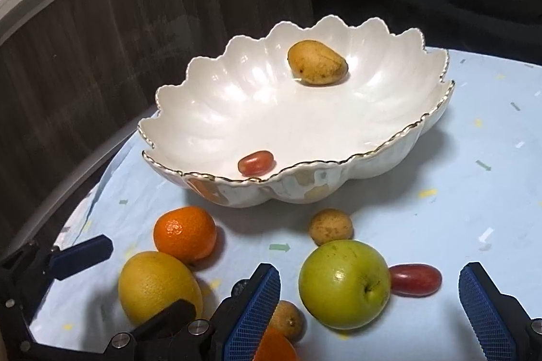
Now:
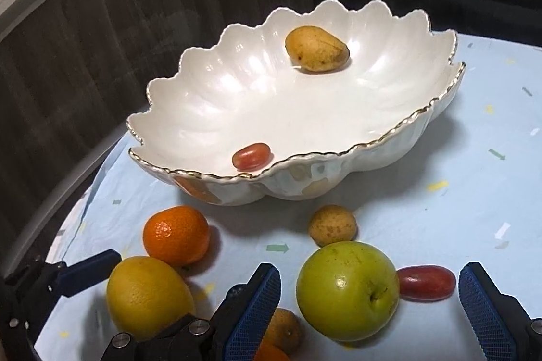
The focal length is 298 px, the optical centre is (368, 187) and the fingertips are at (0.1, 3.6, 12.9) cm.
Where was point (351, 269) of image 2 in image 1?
[348, 262]
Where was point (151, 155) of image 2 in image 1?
[162, 158]
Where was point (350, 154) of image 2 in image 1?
[349, 163]
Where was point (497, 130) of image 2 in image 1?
[485, 142]
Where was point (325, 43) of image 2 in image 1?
[326, 58]
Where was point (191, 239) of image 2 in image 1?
[200, 237]
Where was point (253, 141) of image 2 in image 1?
[257, 148]
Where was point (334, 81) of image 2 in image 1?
[333, 94]
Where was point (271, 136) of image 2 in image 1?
[274, 144]
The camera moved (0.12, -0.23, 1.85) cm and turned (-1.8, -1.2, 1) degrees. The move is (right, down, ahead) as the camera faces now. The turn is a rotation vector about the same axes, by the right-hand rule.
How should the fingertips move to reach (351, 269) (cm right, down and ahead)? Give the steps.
Match in image 1: (348, 262)
Lens distortion: small
With the camera's turn undone = (348, 262) rotated by (1.8, 1.2, -1) degrees = (356, 252)
Disparity in y = 252 − 269 = -17 px
Pixels from centre = 252 − 187 = 65 px
Depth = (focal length × move down − pixels from centre × move ahead) / disparity = (298 × (-0.23) − 65 × 1.85) / (-17) = (-68.54 − 120.25) / (-17) = -188.79 / (-17) = 11.1 cm
Right of the camera = (x − centre x) × depth / focal length = (351 − 368) × 11.1 / 298 = -0.6 cm
Down from the camera = (y − centre y) × depth / focal length = (269 − 187) × 11.1 / 298 = 3.1 cm
Offset = (right, down, depth) − fingertips = (-0.6, 3.1, 11.1) − (0.1, 3.6, 12.9) = (-0.7, -0.5, -1.8) cm
Would closing now pinch that exact spot? yes
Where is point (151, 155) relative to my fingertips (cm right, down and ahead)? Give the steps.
Match in image 1: (162, 158)
Lens distortion: too large to triangulate
Depth ≈ 16.6 cm
Right of the camera ≈ -15.2 cm
Down from the camera ≈ -2.3 cm
Offset = (right, down, depth) − fingertips = (-15.2, -2.3, 16.6) − (0.1, 3.6, 12.9) = (-15.3, -5.9, 3.7) cm
Would closing now pinch that exact spot? no
